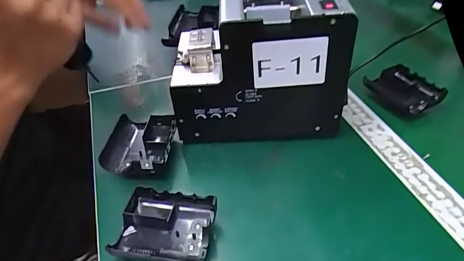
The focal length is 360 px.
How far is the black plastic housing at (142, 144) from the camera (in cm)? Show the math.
Edge pixels: (100, 152), (170, 152)
Physical size ~ 7.7 cm
Apparent size = 170 - 100 = 70 px
Distance from the camera = focal length * physical size / apparent size = 360 * 7.7 / 70 = 39.6 cm
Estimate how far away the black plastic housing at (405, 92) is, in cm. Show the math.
Edge pixels: (363, 78), (447, 92)
Physical size ~ 11.2 cm
Apparent size = sqrt((447 - 363)**2 + (92 - 78)**2) = 85 px
Distance from the camera = focal length * physical size / apparent size = 360 * 11.2 / 85 = 47.4 cm
